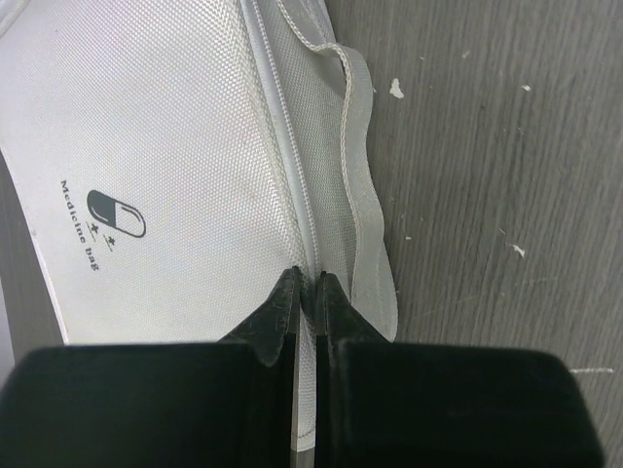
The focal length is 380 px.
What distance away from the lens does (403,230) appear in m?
0.222

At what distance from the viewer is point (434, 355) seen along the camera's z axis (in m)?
0.034

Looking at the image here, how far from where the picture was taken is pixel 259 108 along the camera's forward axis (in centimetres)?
13.8

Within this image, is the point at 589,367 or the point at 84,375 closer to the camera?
the point at 84,375

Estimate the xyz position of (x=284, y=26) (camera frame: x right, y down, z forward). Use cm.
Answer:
(-1.1, -8.2, 14.8)

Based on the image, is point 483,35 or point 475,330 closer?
point 483,35

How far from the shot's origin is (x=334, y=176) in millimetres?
167

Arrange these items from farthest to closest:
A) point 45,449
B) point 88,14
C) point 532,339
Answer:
1. point 532,339
2. point 88,14
3. point 45,449

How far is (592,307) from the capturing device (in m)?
0.184

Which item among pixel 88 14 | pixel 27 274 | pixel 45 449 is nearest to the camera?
pixel 45 449

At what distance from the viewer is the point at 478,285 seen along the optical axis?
0.208 metres

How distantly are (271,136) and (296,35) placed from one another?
0.156 feet

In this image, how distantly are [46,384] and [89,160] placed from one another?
0.197 meters

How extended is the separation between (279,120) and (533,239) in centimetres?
14.1

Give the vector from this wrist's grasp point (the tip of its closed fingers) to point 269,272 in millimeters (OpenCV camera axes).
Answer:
(-15, -2, 7)

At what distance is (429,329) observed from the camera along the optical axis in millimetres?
227

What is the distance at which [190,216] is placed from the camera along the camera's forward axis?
0.170 metres

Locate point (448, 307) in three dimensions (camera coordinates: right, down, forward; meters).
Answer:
(0.078, 0.041, 0.219)

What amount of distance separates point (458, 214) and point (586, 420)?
185 millimetres

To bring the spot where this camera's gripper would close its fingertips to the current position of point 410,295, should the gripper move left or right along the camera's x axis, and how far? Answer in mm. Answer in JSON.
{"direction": "right", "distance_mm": 61}

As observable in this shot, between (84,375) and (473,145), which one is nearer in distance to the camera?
(84,375)

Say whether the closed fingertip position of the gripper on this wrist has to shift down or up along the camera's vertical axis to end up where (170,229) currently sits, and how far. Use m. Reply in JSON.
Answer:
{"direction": "up", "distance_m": 0.020}

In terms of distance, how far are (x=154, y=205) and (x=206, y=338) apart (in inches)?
2.76

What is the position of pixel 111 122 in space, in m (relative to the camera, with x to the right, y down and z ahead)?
(-0.096, -0.054, 0.180)

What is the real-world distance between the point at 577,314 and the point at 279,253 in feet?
0.502

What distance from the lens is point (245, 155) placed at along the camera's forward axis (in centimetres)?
14.6

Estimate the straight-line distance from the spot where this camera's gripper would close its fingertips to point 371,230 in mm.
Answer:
53
